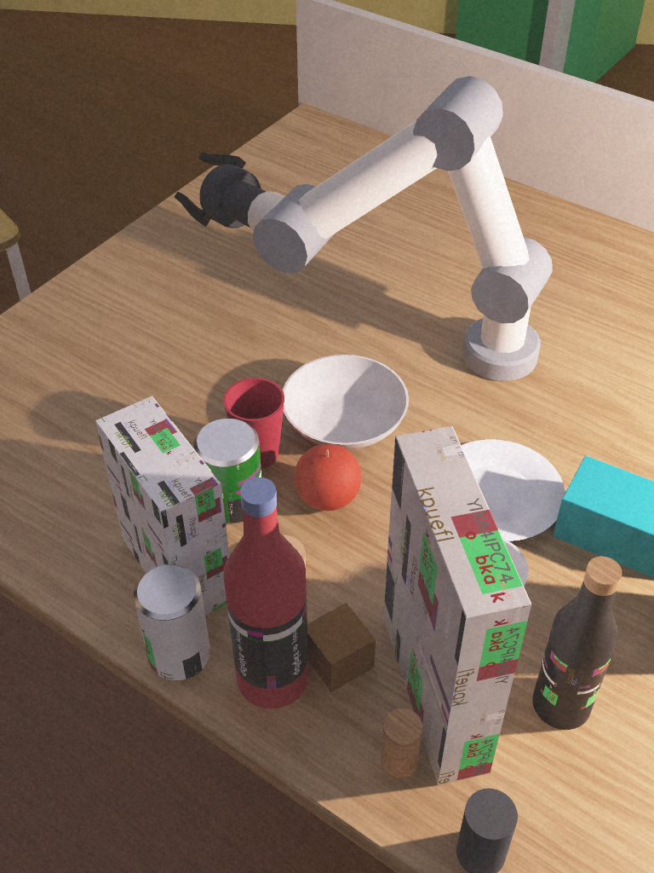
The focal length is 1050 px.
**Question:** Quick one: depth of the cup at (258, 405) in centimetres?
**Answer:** 129 centimetres

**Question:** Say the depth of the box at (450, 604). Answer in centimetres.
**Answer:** 84 centimetres

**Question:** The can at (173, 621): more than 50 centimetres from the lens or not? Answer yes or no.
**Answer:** yes

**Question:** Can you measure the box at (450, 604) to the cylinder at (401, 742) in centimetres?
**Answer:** 20 centimetres

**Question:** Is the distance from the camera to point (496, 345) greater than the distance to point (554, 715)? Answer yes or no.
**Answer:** yes

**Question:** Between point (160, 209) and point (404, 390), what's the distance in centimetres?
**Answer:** 59 centimetres

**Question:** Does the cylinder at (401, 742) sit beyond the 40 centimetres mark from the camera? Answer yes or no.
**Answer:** yes

